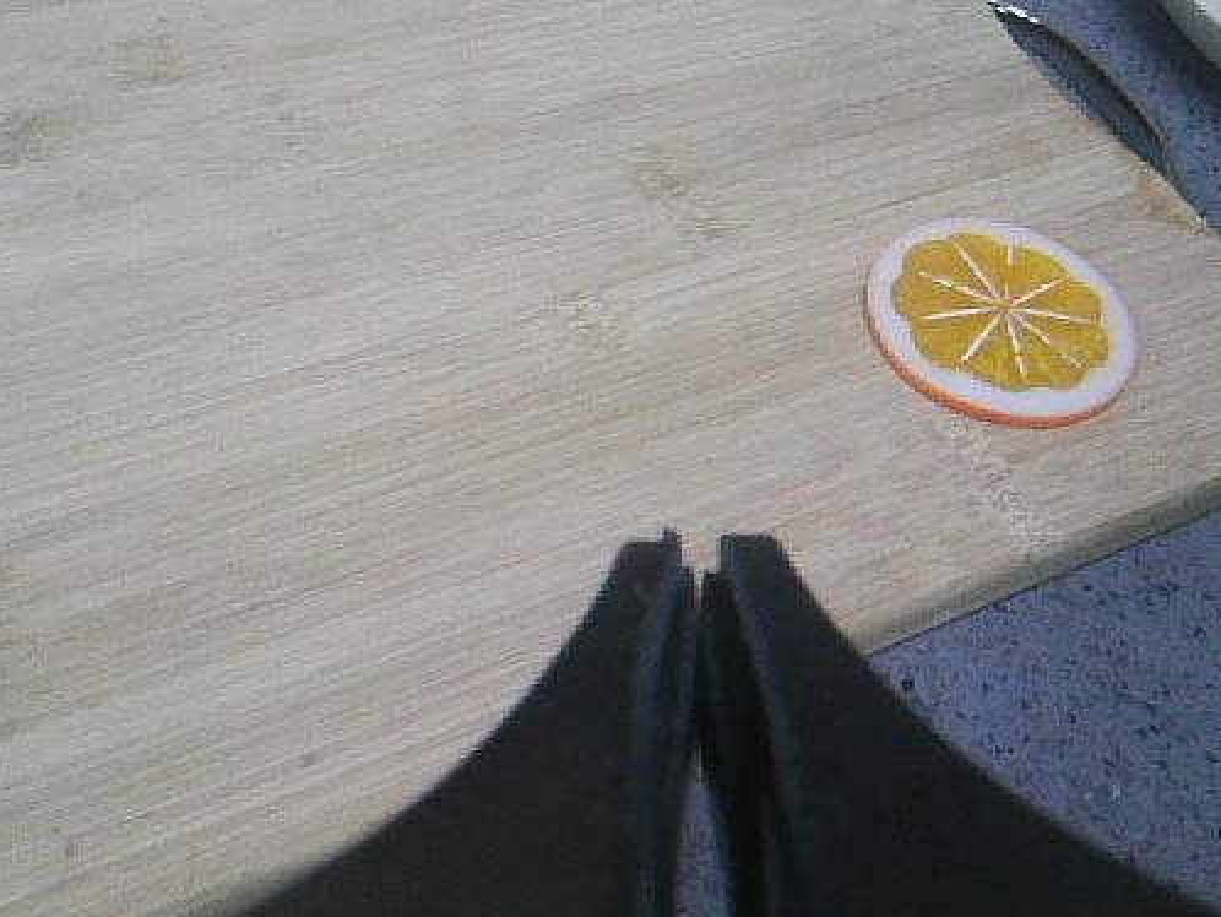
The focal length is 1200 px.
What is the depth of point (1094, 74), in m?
0.35
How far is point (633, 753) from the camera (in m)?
0.08
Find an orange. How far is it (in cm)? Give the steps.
Position in the image: (986, 312)
Edges: (879, 262), (1123, 384)
Size in the image = √((1123 − 879)² + (384 − 262)²) = 273 px
Physical size ≈ 5.7 cm
Depth = focal length × physical size ÷ size in the image = 1200 × 5.7 ÷ 273 = 25.1 cm
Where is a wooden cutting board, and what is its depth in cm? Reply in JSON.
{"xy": [388, 268], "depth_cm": 25.9}
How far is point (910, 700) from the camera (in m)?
0.22
